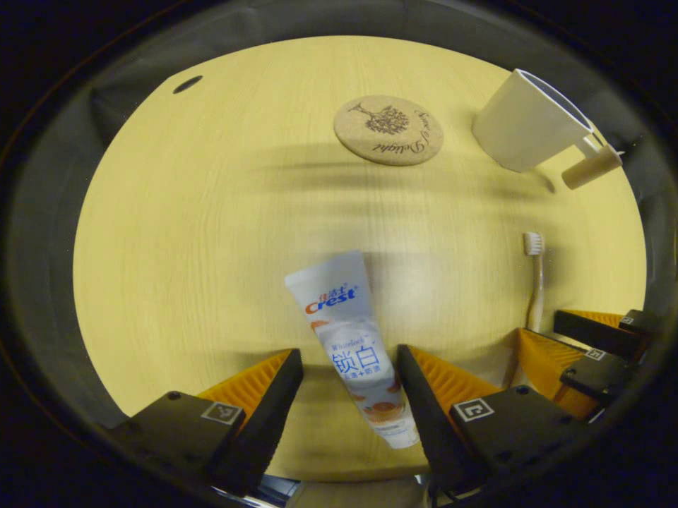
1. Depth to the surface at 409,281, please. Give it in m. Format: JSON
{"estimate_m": 0.104}
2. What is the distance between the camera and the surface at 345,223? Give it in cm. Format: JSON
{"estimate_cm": 10.6}
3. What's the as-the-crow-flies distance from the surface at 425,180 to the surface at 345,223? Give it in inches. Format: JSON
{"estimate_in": 1.9}
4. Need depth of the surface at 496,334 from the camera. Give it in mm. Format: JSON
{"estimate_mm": 101}
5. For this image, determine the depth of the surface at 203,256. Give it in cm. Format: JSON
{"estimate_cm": 11.0}
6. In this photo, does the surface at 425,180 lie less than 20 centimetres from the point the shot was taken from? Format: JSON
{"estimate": true}
